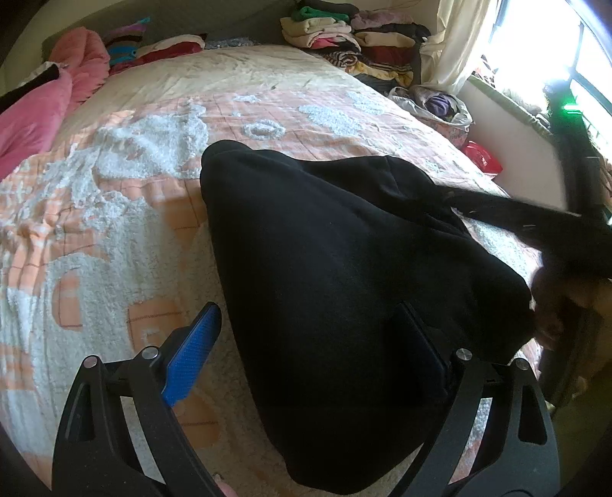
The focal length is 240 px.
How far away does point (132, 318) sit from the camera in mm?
129

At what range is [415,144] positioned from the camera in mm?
367

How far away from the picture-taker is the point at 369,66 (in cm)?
117.5

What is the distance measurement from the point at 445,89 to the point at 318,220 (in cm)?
165.2

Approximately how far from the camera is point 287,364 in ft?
0.317

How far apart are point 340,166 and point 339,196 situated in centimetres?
5.7

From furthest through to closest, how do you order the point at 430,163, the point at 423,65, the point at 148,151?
the point at 423,65 > the point at 430,163 > the point at 148,151

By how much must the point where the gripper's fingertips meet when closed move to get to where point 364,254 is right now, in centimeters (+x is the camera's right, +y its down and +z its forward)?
(3.6, -2.9, 0.9)

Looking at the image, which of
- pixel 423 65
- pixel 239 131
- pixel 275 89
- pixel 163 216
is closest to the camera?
pixel 163 216

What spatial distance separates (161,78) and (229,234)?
81.6 centimetres

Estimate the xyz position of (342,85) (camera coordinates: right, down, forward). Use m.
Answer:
(0.108, -0.461, 0.570)

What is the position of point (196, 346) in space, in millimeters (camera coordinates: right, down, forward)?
(-45, 43, 84)

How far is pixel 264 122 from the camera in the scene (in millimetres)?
326

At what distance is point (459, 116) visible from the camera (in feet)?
3.400

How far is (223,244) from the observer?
137mm

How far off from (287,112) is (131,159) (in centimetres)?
26.8

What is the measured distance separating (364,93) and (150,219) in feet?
2.021

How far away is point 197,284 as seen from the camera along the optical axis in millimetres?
155

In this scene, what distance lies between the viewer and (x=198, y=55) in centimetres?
86.1

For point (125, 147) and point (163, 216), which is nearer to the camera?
point (163, 216)

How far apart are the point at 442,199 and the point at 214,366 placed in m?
0.191

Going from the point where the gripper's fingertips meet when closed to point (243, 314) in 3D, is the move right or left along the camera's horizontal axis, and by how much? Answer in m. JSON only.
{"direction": "left", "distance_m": 0.031}

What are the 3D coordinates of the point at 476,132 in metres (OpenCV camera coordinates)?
(1.175, -0.768, 1.164)

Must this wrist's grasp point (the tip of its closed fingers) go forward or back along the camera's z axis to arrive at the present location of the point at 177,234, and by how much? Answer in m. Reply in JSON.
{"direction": "forward", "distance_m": 0.047}

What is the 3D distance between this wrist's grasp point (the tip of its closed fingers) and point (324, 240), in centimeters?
3.9

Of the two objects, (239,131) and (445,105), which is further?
(445,105)

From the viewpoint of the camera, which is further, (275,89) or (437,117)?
(437,117)
